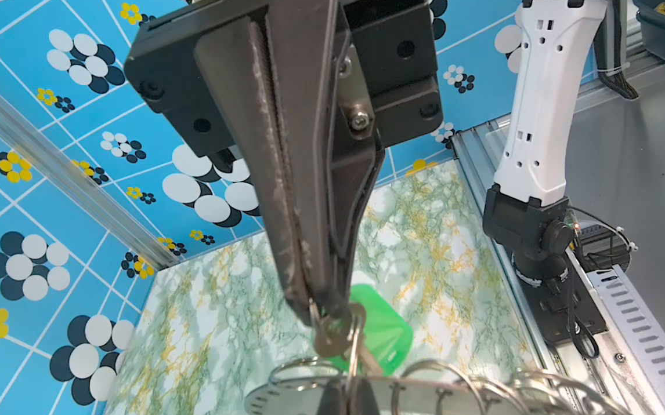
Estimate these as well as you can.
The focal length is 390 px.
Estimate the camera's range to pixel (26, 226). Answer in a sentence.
Its depth is about 0.700 m.

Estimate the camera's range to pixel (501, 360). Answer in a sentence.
Its depth is about 0.488 m.

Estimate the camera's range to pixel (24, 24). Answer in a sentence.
Its depth is about 0.613 m.

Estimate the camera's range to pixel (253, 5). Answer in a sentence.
Its depth is about 0.114 m.

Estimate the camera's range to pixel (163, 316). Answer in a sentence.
Its depth is about 0.804 m.

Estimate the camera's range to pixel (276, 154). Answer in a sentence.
Its depth is about 0.098 m.

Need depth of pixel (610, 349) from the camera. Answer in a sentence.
The depth is 0.444 m.

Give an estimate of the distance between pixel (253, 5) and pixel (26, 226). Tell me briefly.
Best guess: 0.785 m.

